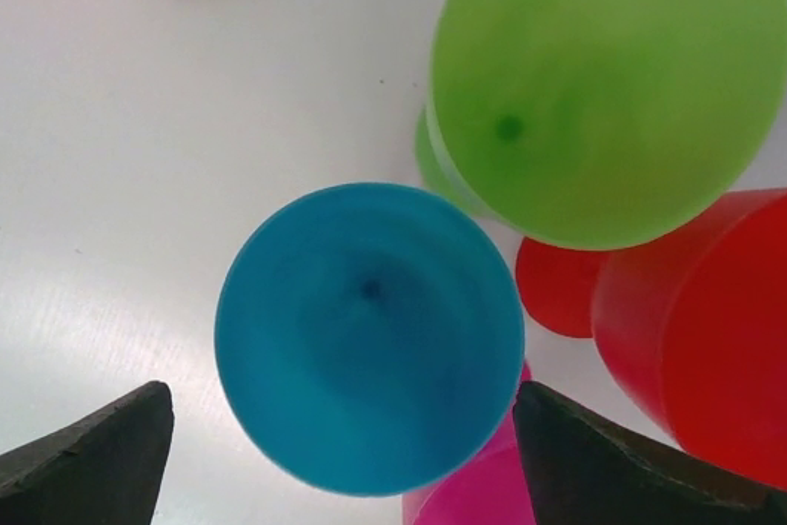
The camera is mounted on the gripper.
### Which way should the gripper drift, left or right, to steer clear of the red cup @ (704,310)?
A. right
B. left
B.

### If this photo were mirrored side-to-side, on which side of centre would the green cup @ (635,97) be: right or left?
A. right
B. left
B.

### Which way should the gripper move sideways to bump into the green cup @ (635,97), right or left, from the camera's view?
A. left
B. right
B.

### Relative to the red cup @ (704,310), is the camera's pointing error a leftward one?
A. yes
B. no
A.

